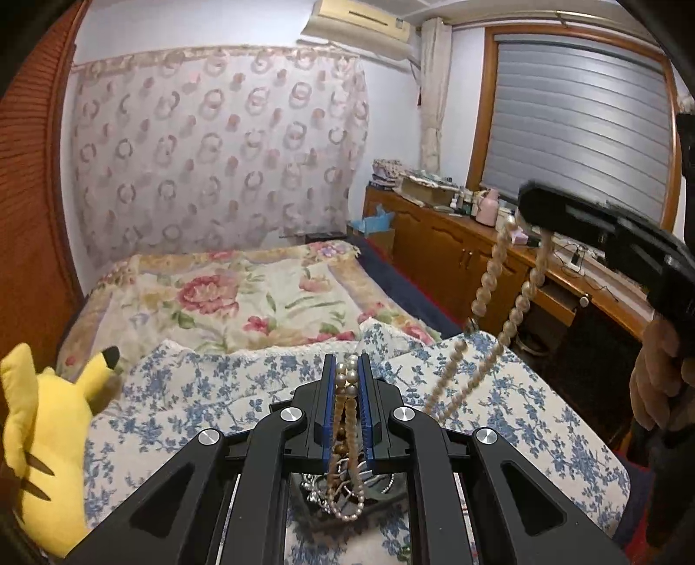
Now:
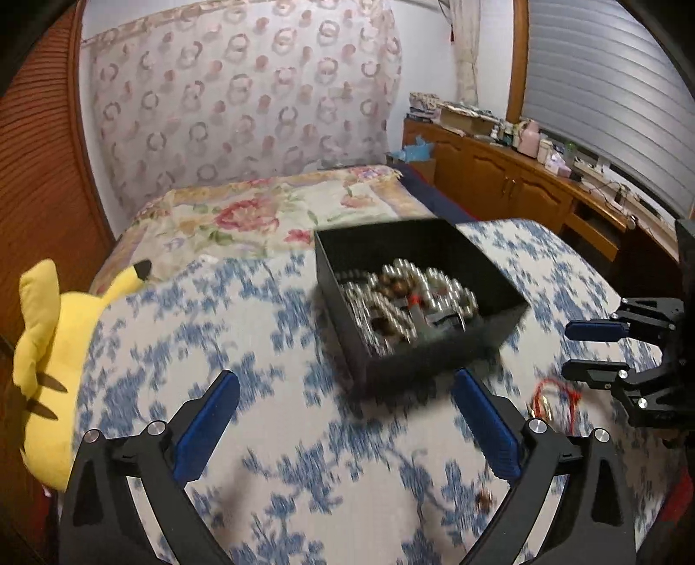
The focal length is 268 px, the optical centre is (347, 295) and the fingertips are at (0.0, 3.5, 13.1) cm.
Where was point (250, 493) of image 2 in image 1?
out of view
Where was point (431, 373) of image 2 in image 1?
[365, 514]
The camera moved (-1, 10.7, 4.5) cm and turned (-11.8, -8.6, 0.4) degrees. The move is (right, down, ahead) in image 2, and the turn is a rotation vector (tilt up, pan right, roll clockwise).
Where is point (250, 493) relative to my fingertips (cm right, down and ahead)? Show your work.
Same point in image 1: out of view, so can't triangulate
Depth by eye ≈ 11.8 cm
Right of the camera ≈ -5.7 cm
Down from the camera ≈ 11.7 cm
From the fingertips = (right, down, depth) - fingertips = (-5.7, 11.7, 11.8) - (0.0, 3.5, 13.1) = (-5.7, 8.2, -1.3) cm
Between the fingers? no
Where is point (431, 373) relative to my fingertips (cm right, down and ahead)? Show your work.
Same point in image 1: (365, 514)
Lens distortion: too large to triangulate
Depth by eye ≈ 17.2 cm
Right of the camera ≈ 5.8 cm
Down from the camera ≈ 5.4 cm
From the fingertips = (right, down, depth) - fingertips = (5.8, 5.4, 17.2) - (0.0, 3.5, 13.1) = (5.8, 1.9, 4.1) cm
Between the fingers? no
